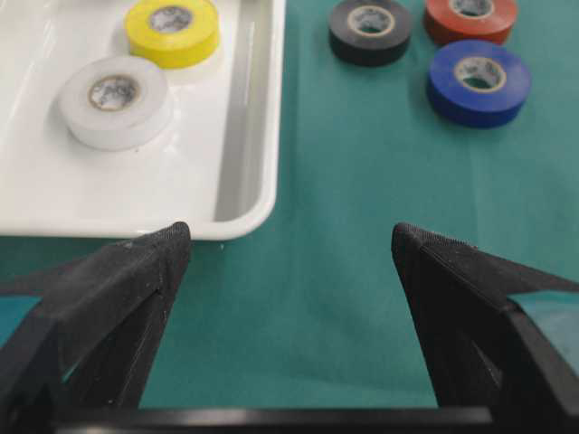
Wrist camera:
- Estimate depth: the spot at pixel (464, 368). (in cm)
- It's about 13 cm away.
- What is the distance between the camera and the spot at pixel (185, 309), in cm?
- Roughly 35 cm from the viewpoint.
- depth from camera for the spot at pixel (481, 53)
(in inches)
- Its depth is about 17 in.
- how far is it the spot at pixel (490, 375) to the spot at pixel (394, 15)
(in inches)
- ~16 in
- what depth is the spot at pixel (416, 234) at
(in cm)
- I'd say 15 cm.
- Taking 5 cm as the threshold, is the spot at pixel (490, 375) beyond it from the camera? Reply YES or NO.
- YES
